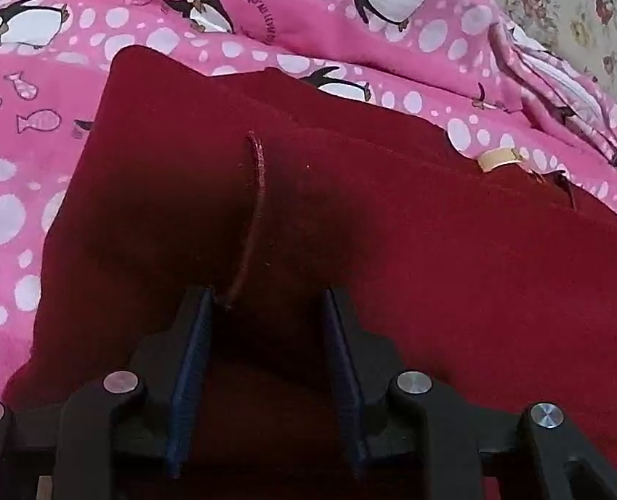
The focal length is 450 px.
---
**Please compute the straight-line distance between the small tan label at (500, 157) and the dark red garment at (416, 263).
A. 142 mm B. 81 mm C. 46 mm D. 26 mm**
A.

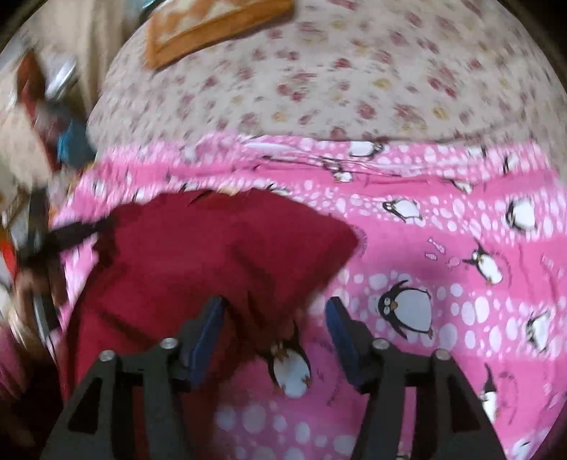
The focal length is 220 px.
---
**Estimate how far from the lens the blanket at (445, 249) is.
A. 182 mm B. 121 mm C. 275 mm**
A.

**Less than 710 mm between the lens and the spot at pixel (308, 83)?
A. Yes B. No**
A.

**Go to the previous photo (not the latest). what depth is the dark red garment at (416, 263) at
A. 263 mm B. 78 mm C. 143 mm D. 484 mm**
C.

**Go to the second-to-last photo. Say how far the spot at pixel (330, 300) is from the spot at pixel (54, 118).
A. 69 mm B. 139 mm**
B.

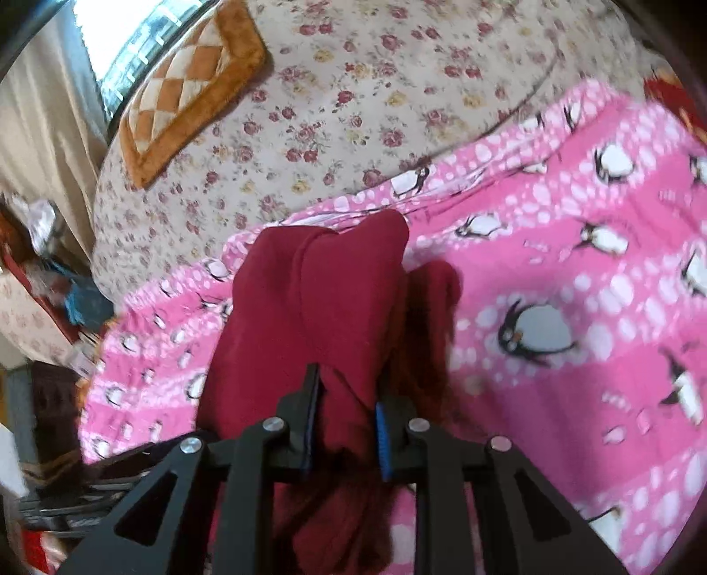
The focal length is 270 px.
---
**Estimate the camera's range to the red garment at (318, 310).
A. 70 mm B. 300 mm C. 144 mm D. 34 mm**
C.

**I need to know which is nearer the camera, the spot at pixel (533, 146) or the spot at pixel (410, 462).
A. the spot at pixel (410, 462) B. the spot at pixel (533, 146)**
A.

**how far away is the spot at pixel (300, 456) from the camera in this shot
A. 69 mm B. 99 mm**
A.

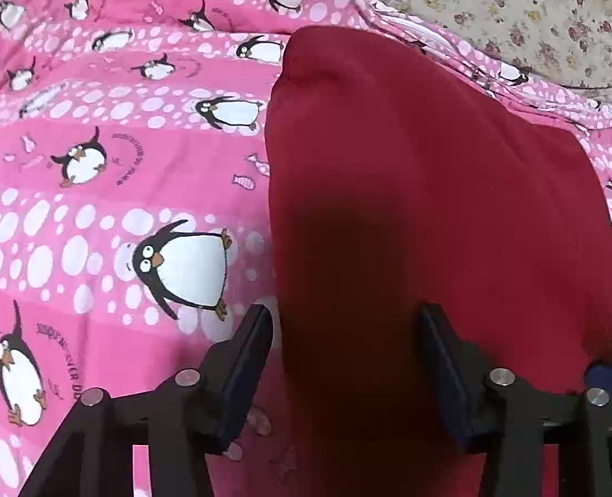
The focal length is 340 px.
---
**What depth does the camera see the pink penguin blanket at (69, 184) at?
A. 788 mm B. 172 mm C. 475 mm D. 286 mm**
B.

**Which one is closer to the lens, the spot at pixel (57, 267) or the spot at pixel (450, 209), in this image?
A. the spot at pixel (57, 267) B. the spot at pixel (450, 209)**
B.

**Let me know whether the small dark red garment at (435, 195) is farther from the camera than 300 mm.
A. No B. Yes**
A.

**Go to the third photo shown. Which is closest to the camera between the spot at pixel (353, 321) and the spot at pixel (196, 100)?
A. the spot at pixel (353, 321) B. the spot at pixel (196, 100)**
A.

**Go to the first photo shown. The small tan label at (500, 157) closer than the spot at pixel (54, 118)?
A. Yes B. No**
B.

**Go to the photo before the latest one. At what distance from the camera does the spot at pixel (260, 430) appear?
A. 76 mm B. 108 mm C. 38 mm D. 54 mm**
A.

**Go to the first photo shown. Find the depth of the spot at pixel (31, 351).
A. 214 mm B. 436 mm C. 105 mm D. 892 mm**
C.

